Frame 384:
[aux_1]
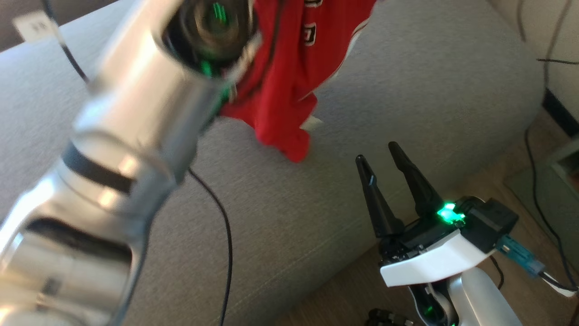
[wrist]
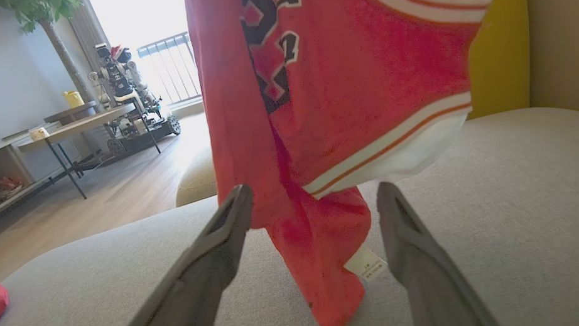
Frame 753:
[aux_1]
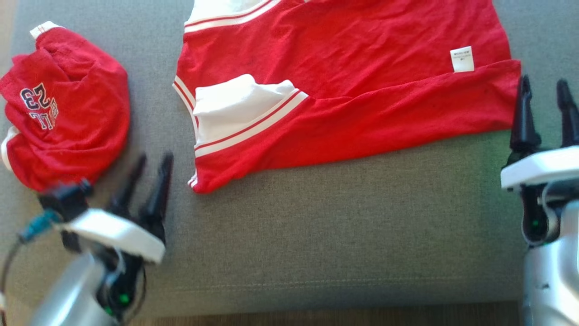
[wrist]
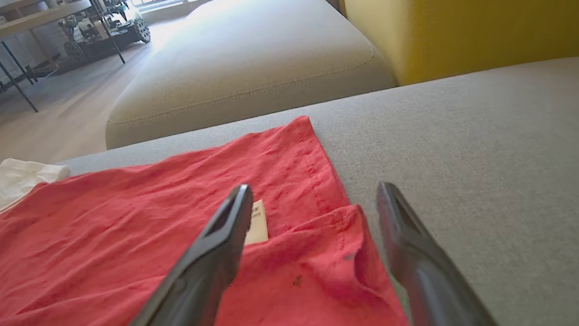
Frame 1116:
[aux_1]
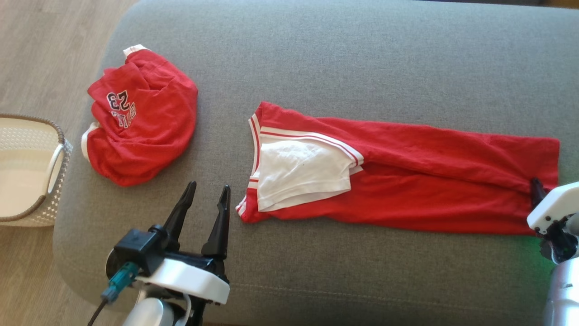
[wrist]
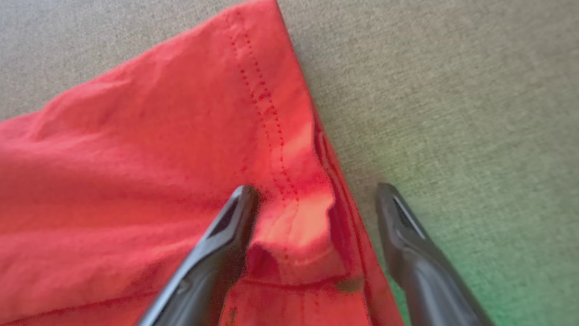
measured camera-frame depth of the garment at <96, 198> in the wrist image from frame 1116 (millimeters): 109
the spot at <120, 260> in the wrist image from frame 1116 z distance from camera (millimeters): 99
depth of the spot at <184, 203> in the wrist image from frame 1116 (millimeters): 105
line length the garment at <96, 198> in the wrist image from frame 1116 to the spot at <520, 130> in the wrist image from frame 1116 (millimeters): 137
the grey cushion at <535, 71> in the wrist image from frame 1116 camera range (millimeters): 89
